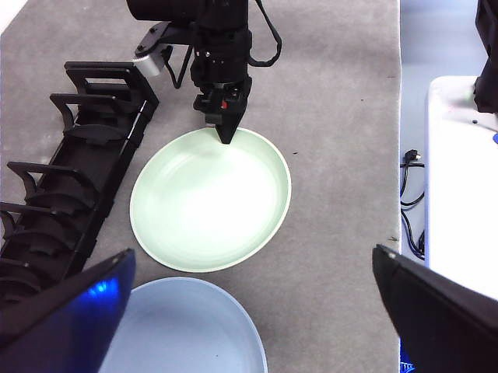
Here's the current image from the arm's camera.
| lateral correction for the black plate rack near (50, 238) | Left |
| L/R of the pale green plate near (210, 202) w.r.t. gripper | Left |
| fingers to the black plate rack forward along the tool axis | 11in |
| the pale green plate forward separation from the gripper tips along the gripper's pointing direction | 12in |
